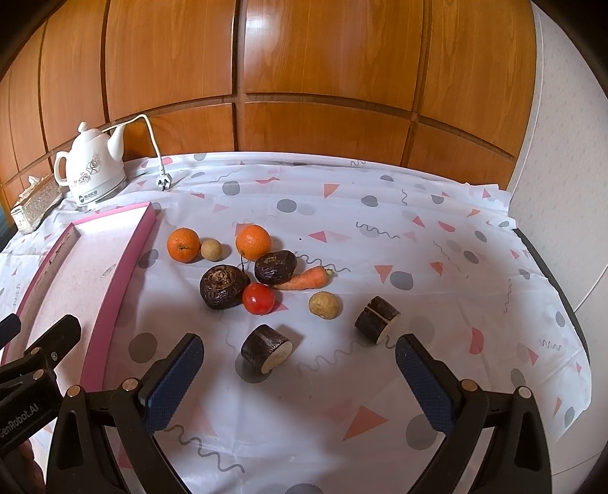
The surface at (163,178) sits deeper in the scene than the surface at (233,371), by 0.211 m.
Of the surface at (186,221) and the surface at (167,415), the more remote from the camera is the surface at (186,221).
From the look of it, the surface at (346,461) is 0.119 m from the camera.
Checking the surface at (478,166) against the surface at (155,347), the one with less depth is the surface at (155,347).
Between the surface at (478,166) and the surface at (155,347), the distance is 0.748 m.
The surface at (167,415) and the surface at (163,178) are 0.445 m apart.
The vector from the surface at (186,221) to the surface at (233,371) has a length of 0.237 m.
